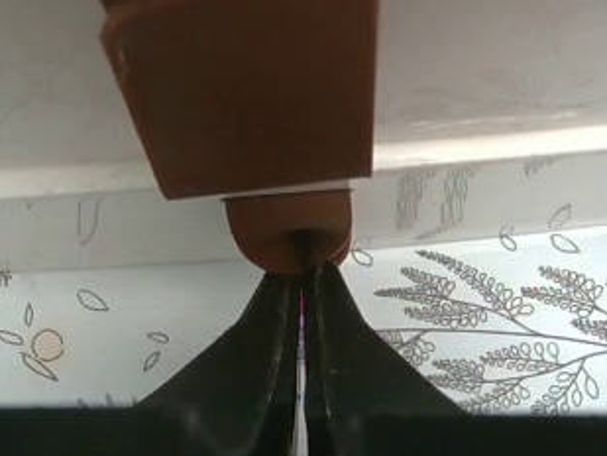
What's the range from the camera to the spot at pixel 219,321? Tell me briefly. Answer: The camera is 18.0 cm from the spot at pixel 219,321.
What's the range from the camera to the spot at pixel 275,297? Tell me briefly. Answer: The camera is 12.1 cm from the spot at pixel 275,297.
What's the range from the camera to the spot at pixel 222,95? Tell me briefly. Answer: The camera is 6.8 cm from the spot at pixel 222,95.
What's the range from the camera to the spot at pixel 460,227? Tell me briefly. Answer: The camera is 17.5 cm from the spot at pixel 460,227.
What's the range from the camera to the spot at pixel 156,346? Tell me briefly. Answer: The camera is 18.0 cm from the spot at pixel 156,346.
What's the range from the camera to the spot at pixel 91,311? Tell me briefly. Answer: The camera is 18.2 cm from the spot at pixel 91,311.
